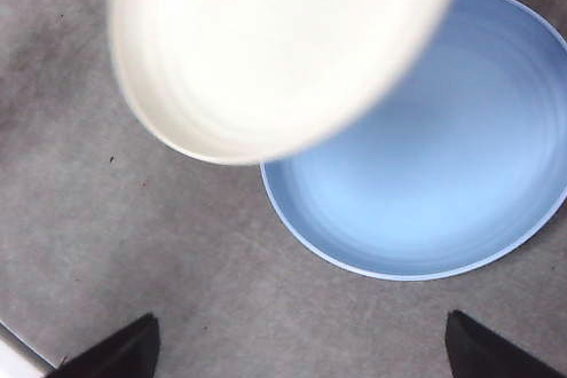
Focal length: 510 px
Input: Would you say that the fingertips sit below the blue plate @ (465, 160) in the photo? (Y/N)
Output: Y
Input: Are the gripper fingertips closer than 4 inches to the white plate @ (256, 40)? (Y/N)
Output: N
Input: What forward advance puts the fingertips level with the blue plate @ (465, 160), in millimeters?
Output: About 208 millimeters
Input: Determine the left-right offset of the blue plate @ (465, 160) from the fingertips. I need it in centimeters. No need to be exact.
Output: Right 10 centimeters
